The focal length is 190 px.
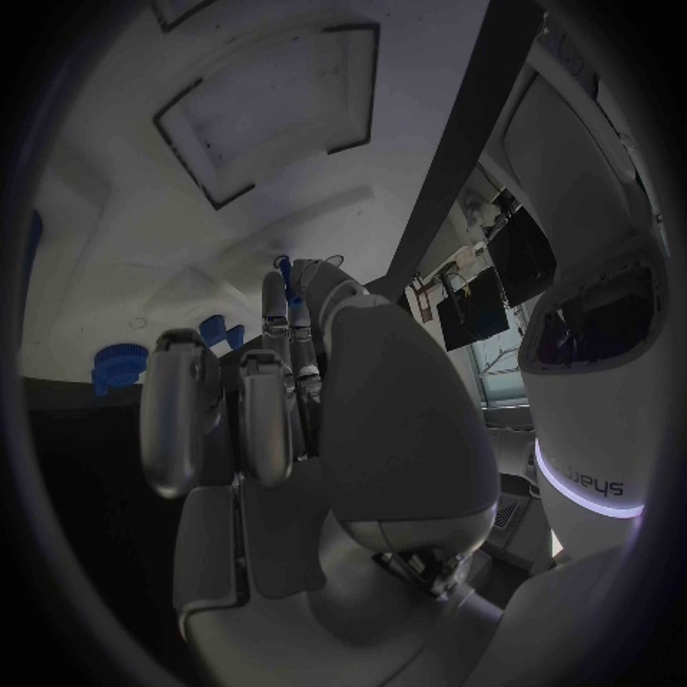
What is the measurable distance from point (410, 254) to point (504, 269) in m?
1.060

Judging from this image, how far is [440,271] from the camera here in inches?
47.35

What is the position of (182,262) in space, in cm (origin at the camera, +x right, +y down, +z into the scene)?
(-9.4, -3.9, 8.9)

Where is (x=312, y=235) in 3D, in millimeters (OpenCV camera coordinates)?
(-18, -59, 124)

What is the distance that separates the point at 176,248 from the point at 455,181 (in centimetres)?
21.8

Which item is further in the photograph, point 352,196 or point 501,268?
point 501,268

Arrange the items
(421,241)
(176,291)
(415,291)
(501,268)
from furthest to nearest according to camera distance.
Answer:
(415,291) → (501,268) → (421,241) → (176,291)

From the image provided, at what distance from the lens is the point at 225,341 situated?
21.5 centimetres

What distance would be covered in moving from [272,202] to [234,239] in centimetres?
3.0

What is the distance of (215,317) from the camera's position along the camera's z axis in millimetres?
148

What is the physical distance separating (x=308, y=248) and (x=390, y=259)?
0.134 meters

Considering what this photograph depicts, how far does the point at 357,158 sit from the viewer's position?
0.284ft

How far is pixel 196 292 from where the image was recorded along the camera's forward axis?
0.378ft

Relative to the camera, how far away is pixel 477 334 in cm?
114.7

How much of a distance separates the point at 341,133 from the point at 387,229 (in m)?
0.118

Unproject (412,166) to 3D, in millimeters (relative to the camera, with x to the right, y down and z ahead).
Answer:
(50, -96, 105)

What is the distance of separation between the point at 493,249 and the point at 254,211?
1298mm

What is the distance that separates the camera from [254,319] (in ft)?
0.648

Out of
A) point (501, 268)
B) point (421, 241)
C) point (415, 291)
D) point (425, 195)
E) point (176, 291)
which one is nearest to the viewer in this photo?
point (176, 291)

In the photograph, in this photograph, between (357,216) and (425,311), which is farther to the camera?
(425,311)

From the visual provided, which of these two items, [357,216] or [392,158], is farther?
[357,216]

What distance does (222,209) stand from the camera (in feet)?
0.261

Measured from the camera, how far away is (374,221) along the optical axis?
0.144 meters
